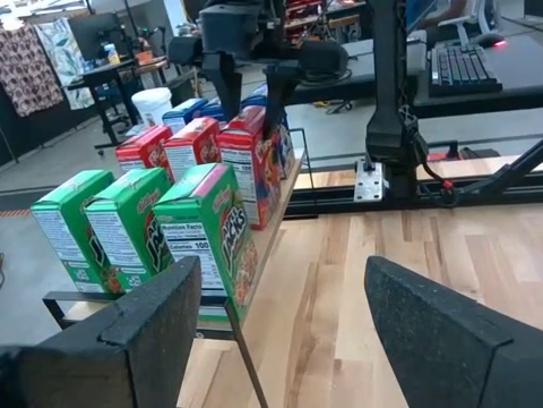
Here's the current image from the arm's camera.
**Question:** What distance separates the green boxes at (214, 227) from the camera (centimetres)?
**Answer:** 27.7 centimetres

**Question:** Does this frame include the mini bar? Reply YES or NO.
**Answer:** NO

